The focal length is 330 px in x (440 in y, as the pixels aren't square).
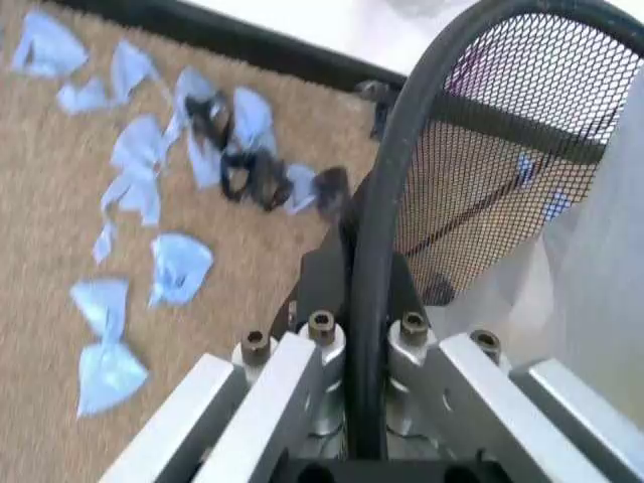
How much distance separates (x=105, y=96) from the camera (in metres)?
0.346

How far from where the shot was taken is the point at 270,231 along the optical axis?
0.398 meters

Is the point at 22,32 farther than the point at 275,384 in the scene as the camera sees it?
Yes

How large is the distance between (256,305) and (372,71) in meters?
0.267

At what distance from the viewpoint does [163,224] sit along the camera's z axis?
35.3 centimetres

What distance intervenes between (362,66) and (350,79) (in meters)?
0.022

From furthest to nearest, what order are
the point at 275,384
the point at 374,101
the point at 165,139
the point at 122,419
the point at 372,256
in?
the point at 374,101
the point at 165,139
the point at 122,419
the point at 372,256
the point at 275,384

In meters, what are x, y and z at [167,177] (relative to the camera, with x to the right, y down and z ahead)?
(-0.170, -0.053, 0.361)

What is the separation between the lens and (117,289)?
330 millimetres

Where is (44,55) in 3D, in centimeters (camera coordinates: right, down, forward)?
(-28.0, -14.1, 32.9)

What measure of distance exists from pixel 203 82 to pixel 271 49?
0.085 m

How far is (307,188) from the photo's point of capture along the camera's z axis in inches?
16.50

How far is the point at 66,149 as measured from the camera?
32.9 cm

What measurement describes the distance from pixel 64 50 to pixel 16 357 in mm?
232

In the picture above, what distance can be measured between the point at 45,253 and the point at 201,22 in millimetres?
238

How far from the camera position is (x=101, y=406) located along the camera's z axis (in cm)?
31.3

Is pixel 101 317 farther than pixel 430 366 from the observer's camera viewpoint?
Yes

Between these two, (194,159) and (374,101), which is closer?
(194,159)

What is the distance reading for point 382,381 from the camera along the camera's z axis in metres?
0.090

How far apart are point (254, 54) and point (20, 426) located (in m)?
0.366

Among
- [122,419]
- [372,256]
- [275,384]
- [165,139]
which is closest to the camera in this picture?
[275,384]

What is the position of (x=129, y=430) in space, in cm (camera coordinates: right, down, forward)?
(-19.1, 14.1, 32.3)

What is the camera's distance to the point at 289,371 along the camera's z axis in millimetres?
72
